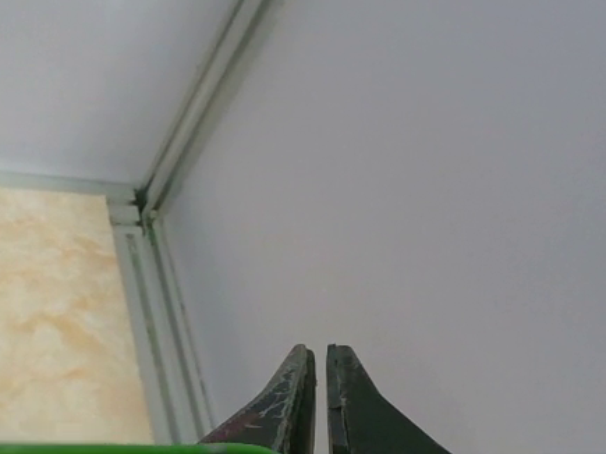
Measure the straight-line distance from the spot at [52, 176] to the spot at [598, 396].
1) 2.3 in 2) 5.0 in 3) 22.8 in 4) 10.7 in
3
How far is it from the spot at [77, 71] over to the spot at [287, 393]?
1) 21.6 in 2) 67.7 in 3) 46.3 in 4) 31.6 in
1
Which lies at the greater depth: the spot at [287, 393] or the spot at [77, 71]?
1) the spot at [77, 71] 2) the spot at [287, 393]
1
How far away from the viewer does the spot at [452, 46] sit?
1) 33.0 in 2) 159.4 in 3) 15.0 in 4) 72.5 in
3
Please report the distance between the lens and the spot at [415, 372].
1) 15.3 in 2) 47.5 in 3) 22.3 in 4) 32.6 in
1
